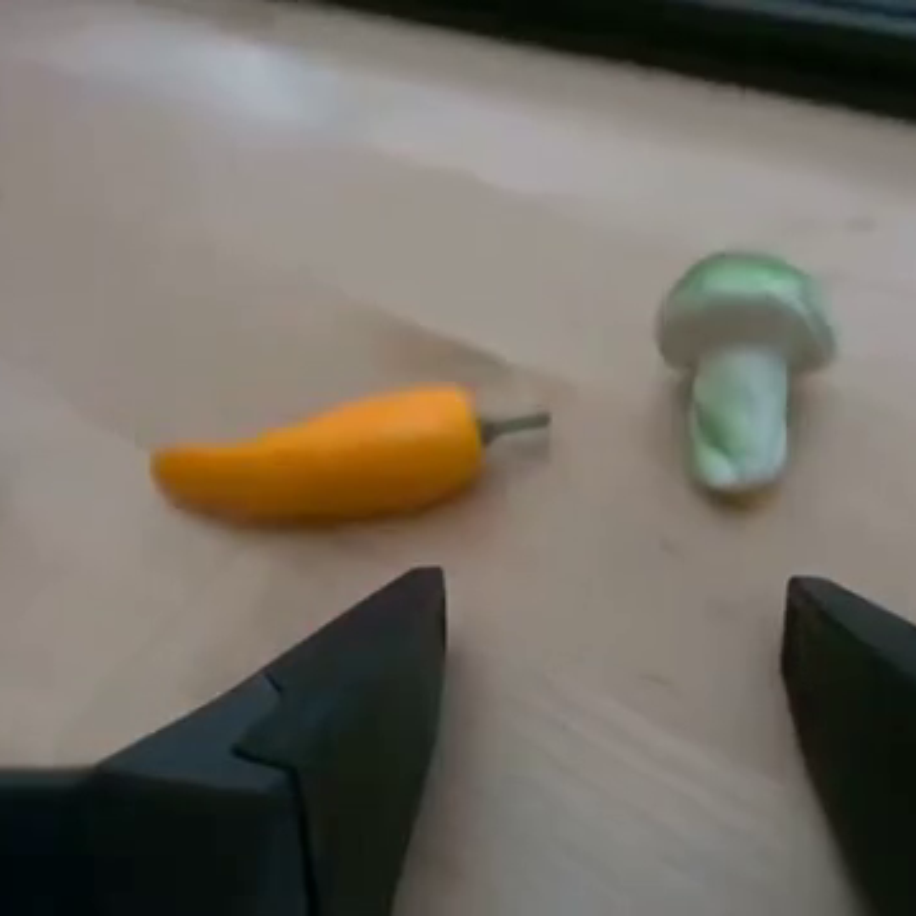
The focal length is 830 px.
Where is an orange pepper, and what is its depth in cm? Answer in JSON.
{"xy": [326, 456], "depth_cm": 11.5}
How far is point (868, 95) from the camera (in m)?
0.184
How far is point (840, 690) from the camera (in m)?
0.089
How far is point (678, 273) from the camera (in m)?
0.149
